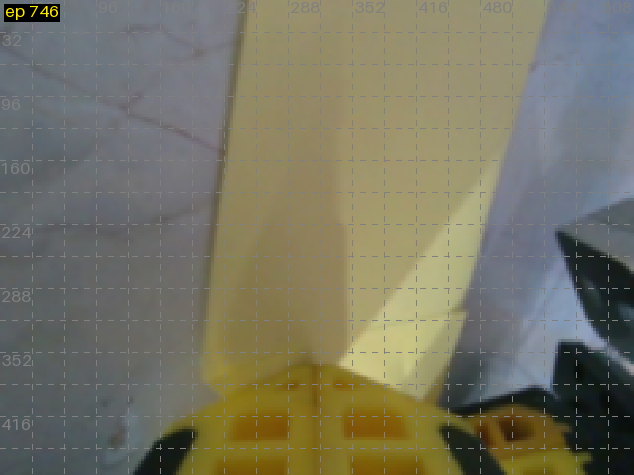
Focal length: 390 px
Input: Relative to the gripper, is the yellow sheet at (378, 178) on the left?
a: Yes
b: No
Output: b
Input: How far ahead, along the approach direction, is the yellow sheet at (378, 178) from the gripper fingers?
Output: 2.1 centimeters.
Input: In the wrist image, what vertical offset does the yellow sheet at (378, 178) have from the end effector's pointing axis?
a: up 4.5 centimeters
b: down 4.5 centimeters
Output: a
